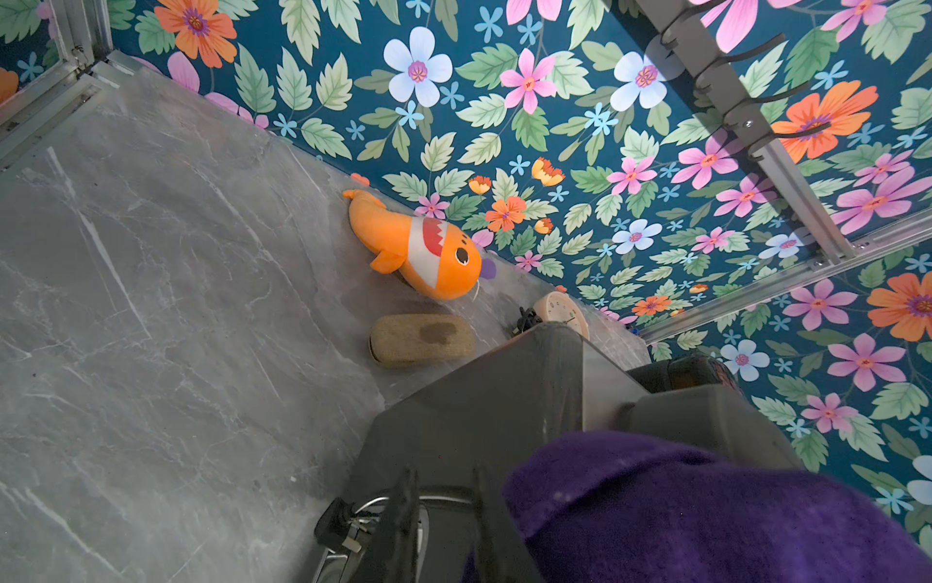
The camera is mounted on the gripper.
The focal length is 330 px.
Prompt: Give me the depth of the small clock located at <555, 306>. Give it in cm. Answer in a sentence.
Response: The distance between the lens and the small clock located at <555, 306> is 64.6 cm.

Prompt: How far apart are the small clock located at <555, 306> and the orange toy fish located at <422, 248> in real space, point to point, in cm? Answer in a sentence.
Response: In the real scene, the small clock located at <555, 306> and the orange toy fish located at <422, 248> are separated by 33.6 cm, point to point.

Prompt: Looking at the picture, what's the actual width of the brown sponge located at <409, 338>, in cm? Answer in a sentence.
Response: The width across the brown sponge located at <409, 338> works out to 6.1 cm.

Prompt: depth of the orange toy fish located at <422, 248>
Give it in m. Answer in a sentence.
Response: The orange toy fish located at <422, 248> is at a depth of 0.430 m.

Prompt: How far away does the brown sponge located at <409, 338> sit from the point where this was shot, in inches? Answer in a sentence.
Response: The range from the camera to the brown sponge located at <409, 338> is 16.2 in.

